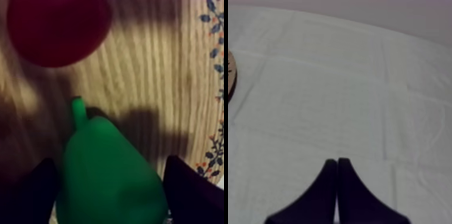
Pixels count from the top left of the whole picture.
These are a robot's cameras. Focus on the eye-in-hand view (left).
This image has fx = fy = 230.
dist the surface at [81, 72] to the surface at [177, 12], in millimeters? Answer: The surface at [81, 72] and the surface at [177, 12] sit about 75 millimeters from each other.
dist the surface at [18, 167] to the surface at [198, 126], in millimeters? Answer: The surface at [18, 167] and the surface at [198, 126] sit about 137 millimeters from each other.
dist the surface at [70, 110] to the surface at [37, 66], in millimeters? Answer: The surface at [70, 110] and the surface at [37, 66] sit about 35 millimeters from each other.
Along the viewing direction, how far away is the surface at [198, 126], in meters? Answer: The depth of the surface at [198, 126] is 0.167 meters.
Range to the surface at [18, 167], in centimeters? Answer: The surface at [18, 167] sits 15.5 centimeters from the camera.
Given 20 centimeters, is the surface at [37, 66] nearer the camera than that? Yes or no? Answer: Yes
